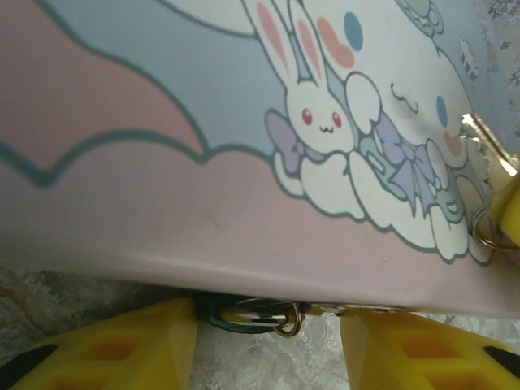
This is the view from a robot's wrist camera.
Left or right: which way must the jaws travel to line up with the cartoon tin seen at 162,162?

Left!

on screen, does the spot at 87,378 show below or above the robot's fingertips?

Below

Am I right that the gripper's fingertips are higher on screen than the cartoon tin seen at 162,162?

No

